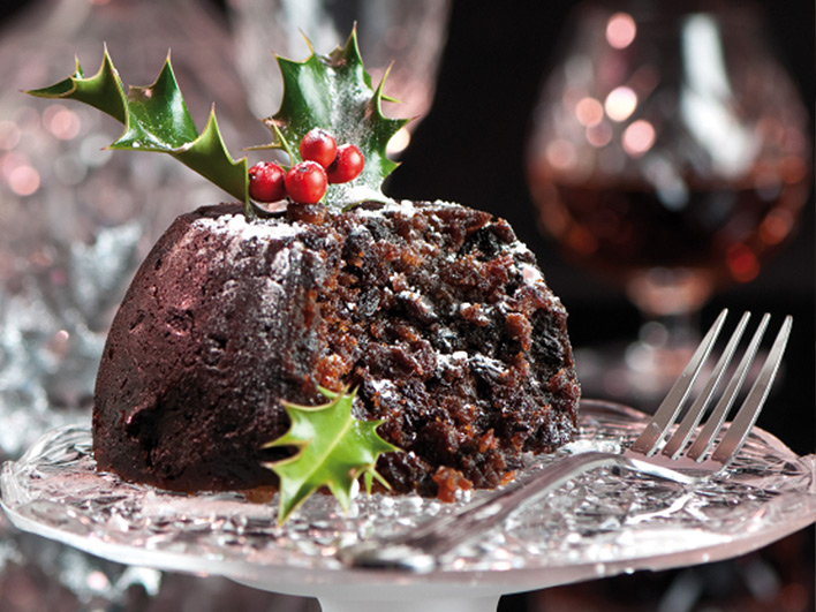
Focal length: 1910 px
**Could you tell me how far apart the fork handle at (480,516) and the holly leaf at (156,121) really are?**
Around 5.1 inches.

